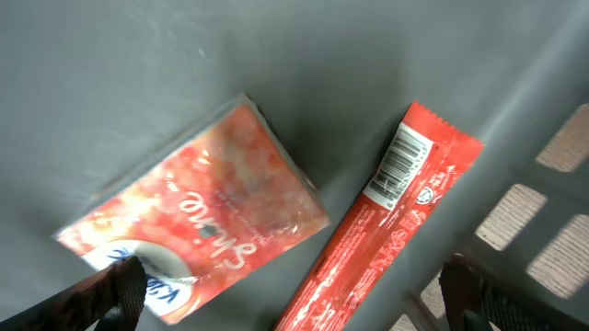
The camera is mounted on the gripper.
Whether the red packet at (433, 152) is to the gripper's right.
yes
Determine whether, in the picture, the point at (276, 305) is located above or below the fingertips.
below
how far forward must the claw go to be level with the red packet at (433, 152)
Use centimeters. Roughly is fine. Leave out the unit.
4
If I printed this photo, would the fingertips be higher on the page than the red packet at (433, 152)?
no
